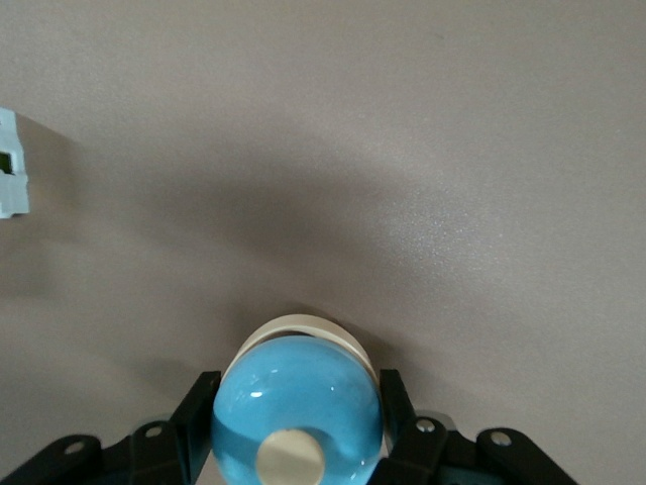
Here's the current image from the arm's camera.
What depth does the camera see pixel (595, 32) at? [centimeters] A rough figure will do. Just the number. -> 15
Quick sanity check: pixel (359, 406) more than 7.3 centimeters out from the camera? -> yes
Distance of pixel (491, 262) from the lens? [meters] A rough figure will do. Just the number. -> 0.16
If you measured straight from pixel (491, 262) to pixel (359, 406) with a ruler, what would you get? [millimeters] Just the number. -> 80
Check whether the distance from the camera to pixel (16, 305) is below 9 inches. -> yes
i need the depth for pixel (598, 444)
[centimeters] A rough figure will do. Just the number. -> 16
